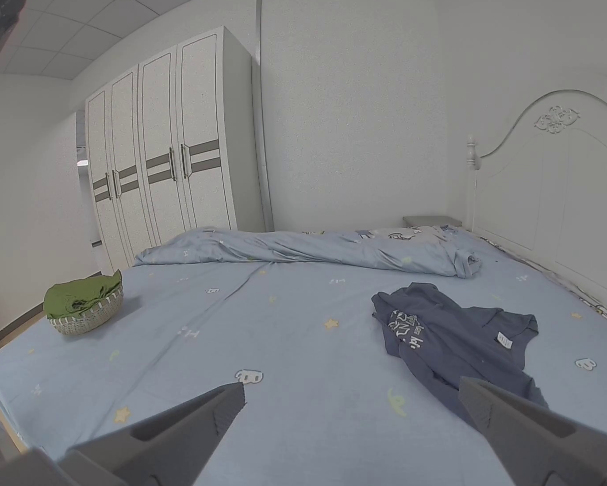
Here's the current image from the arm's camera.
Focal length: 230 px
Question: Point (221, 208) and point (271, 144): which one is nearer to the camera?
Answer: Point (221, 208).

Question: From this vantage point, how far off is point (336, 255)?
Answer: 0.84 metres.

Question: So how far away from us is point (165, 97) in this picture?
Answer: 1.48 metres.

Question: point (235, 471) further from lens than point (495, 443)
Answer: Yes.

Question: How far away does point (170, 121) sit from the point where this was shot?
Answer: 1.52 metres.

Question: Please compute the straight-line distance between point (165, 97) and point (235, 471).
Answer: 2.10 metres.

